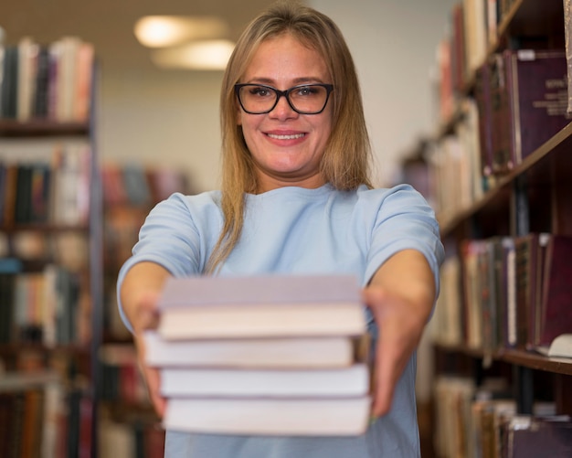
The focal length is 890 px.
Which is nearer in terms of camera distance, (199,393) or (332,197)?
(199,393)

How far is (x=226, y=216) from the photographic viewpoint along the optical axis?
4.26ft

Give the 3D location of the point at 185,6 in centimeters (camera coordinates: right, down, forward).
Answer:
(-64, -141, 565)

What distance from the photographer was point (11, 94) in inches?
144

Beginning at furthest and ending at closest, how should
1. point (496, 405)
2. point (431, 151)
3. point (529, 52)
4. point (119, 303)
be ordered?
point (431, 151) → point (496, 405) → point (529, 52) → point (119, 303)

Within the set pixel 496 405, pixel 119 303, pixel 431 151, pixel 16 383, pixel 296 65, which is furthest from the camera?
pixel 431 151

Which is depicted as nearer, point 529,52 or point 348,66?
point 348,66

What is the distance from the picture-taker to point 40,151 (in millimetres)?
6867

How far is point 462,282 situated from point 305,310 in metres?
2.35

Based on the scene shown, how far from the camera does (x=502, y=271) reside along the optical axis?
226 cm

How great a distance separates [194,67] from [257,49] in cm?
571

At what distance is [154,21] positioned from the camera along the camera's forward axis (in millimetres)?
5836

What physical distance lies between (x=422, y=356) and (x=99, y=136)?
3.28 metres

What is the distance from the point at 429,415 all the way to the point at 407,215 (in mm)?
3682

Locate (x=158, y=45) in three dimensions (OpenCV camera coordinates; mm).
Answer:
(-905, -1304, 6332)

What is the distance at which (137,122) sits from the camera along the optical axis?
23.5 feet

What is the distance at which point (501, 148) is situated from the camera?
2105 mm

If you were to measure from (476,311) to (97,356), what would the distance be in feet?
5.43

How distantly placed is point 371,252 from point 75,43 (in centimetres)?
296

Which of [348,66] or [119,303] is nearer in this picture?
[119,303]

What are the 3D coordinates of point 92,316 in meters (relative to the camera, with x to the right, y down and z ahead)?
(-0.80, 0.36, 3.68)

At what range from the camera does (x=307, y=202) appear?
1315 millimetres

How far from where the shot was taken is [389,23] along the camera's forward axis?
17.0ft
